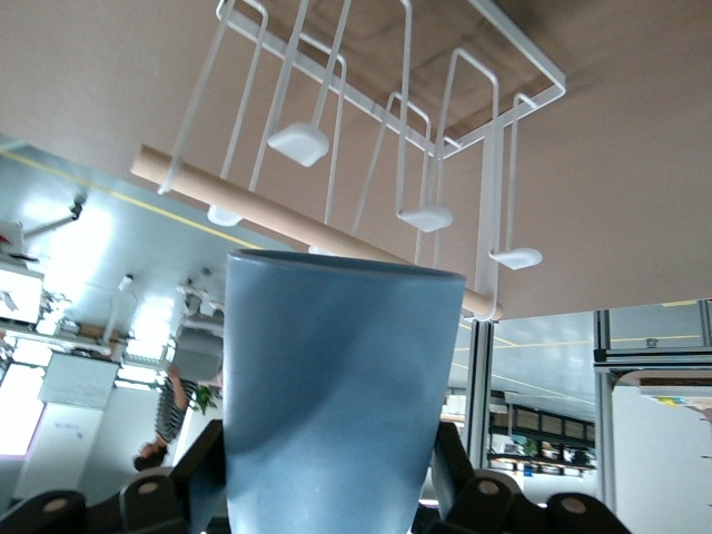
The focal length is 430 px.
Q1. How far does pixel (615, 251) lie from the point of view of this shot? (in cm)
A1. approx. 57.6 centimetres

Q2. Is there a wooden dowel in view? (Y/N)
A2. Y

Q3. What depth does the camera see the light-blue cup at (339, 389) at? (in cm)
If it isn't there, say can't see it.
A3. approx. 10.4 centimetres

